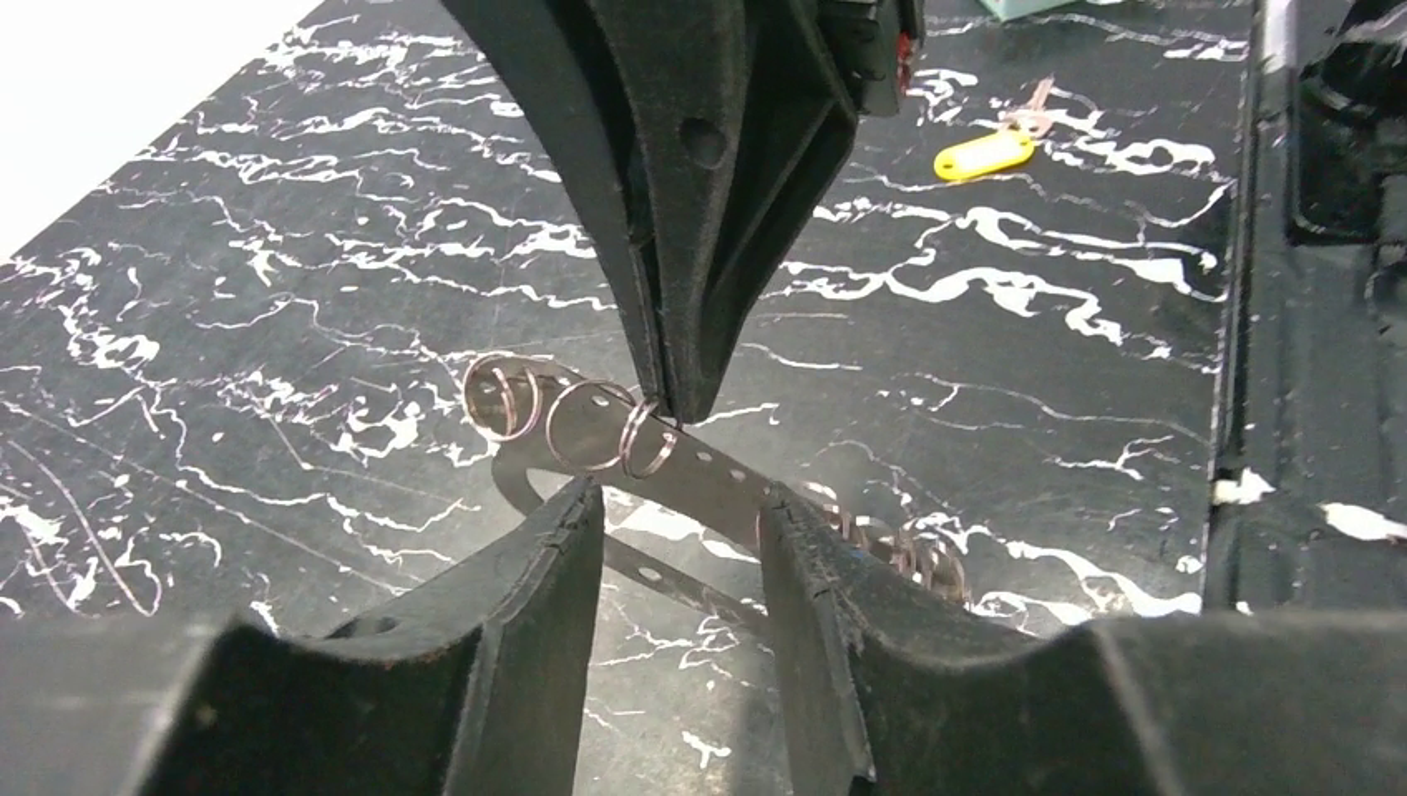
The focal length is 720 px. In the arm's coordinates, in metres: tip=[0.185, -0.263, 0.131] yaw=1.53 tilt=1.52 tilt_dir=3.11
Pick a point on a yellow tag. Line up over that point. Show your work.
Yellow tag: at (999, 150)
Going straight down, the gripper lands at: (742, 661)
Gap right in the image ≈ 0.143 m
Gap up in the image ≈ 0.244 m
Image right, in the arm's axes = (cos(yaw), sin(yaw)) = (cos(1.53), sin(1.53)) = (0.041, 0.999)
Image up, in the arm's axes = (-sin(yaw), cos(yaw)) = (-0.999, 0.041)
Move = gap right · image right + gap up · image up = 0.143 · (0.041, 0.999) + 0.244 · (-0.999, 0.041) = (-0.238, 0.153) m
Goal = tip + move = (0.185, -0.263) + (-0.238, 0.153) = (-0.053, -0.110) m
Length of the move = √((-0.238)² + 0.153²) = 0.283 m
Already lined up (within 0.02 m)? 0.283 ≥ 0.02, so no
